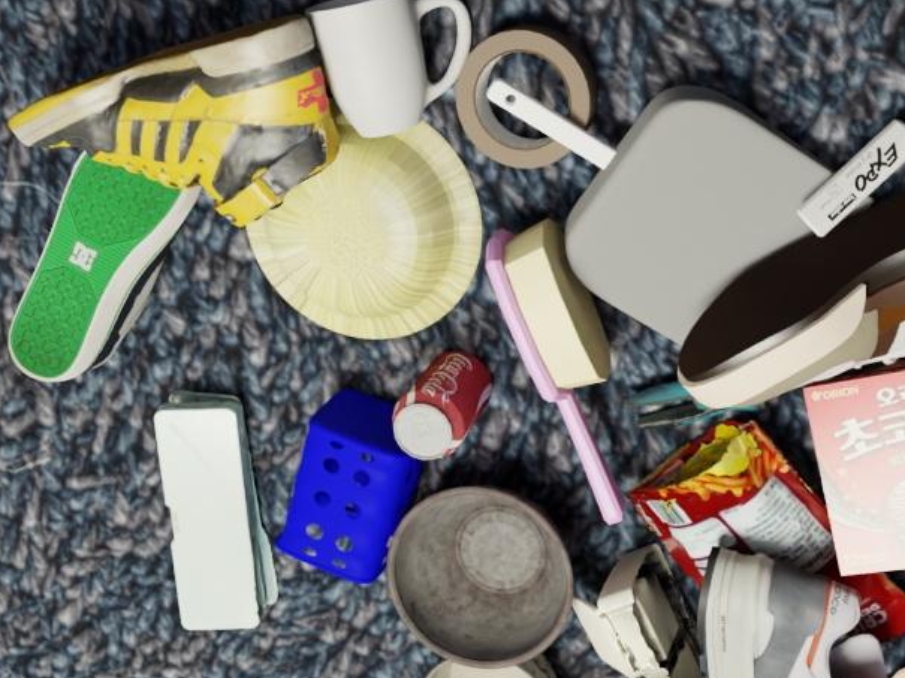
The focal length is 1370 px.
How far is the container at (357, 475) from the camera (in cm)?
105.3
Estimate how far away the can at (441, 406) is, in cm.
100.5
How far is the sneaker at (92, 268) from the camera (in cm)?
103.1
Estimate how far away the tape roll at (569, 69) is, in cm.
94.1
